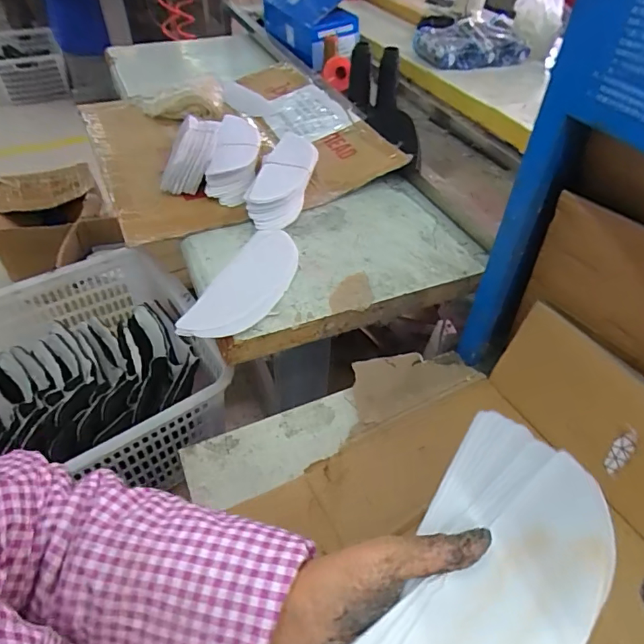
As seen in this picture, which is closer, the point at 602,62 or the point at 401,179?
the point at 602,62

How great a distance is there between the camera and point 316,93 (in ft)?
3.354

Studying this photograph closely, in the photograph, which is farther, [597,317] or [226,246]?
[226,246]

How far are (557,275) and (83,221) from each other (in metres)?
1.353

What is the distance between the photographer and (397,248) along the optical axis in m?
0.722

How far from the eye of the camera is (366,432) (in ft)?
1.819

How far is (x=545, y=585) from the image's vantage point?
0.897ft

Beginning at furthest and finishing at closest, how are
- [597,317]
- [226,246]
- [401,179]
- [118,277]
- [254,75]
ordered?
[254,75] > [118,277] > [401,179] > [226,246] > [597,317]

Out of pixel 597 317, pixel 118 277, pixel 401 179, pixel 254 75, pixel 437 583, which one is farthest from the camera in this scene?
pixel 254 75

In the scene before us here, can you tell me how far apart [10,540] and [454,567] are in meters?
0.253

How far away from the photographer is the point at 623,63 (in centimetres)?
34.8

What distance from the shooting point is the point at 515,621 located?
26.5 centimetres

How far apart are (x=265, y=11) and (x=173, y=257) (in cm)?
80.0

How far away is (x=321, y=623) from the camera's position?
0.880 ft

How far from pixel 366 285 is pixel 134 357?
415 millimetres

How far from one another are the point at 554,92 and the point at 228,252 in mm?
449

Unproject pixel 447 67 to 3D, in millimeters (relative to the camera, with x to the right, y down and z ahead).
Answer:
(276, -560, 1069)

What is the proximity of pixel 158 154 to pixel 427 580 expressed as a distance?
85.4 cm

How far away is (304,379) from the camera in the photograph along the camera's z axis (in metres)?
1.031

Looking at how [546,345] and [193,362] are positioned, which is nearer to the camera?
[546,345]

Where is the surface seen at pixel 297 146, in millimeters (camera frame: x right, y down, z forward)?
(-43, -307, 849)

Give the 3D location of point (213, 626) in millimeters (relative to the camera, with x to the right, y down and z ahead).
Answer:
(-59, 165, 268)

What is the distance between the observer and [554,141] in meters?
0.434
